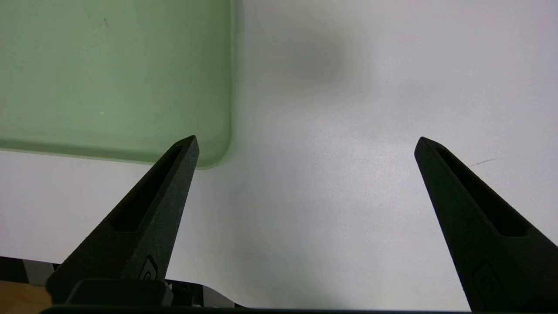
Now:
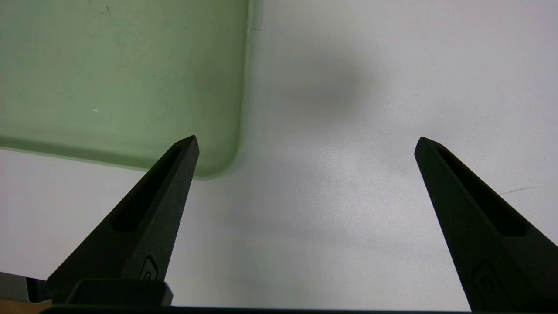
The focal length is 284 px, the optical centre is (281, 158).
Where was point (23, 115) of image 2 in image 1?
[38, 121]
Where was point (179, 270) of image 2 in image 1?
[189, 250]
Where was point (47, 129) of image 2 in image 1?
[61, 132]
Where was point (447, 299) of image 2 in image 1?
[429, 262]
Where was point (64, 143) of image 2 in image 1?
[76, 143]
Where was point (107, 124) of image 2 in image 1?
[113, 124]
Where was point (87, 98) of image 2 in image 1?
[93, 102]
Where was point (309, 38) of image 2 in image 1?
[288, 34]
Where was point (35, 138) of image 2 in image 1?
[51, 141]
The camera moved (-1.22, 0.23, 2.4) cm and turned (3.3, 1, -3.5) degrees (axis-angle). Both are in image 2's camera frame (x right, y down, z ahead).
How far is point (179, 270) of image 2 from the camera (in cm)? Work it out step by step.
Same point in image 1: (189, 250)
Lens distortion: small
With the camera's turn undone = (189, 250) rotated by (-3.3, -1, 3.5) degrees = (175, 263)
Disparity in y = 263 - 270 = -7 px, too small to triangulate
Depth ≈ 26.1 cm
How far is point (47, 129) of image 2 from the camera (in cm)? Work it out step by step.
Same point in image 1: (61, 132)
Lens distortion: small
With the camera's turn undone = (61, 132) rotated by (-3.3, -1, 3.5) degrees = (56, 135)
Disparity in x = 56 - 47 = 9 px, too small to triangulate
Depth ≈ 23.5 cm
